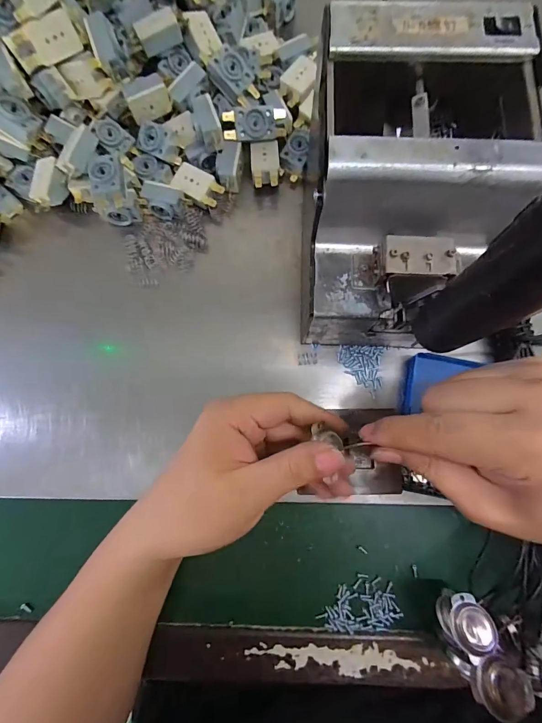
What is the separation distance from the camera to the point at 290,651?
0.28 meters

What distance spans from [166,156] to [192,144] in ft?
0.09

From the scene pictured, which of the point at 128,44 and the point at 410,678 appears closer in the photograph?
the point at 410,678

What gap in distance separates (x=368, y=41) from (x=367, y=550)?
1.185 ft

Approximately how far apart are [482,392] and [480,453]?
0.097 feet

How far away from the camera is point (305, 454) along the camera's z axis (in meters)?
0.19

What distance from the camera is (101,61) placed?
0.29 m

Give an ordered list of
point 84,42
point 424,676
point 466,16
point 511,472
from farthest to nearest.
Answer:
point 84,42, point 424,676, point 466,16, point 511,472

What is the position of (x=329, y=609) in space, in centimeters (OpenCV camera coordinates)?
(4.9, 20.7, 28.6)

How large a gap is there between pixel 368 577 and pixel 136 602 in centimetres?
18.5

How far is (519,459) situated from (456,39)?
235 mm

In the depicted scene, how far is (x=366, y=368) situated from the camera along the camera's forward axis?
302 mm

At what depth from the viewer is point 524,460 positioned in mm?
138

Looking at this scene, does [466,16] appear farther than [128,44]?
No

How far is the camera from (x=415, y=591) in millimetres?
288

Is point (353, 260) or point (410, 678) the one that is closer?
point (353, 260)

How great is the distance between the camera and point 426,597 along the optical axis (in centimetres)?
28.6

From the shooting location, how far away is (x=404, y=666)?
27.6 cm

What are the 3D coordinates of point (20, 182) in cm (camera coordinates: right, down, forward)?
(-24.4, -17.4, 33.4)

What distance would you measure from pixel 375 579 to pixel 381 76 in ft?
1.27

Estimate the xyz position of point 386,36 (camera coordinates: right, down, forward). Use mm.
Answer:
(67, -189, 199)

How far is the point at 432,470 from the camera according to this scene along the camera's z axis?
0.576 feet

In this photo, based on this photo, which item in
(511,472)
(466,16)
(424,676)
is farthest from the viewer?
(424,676)
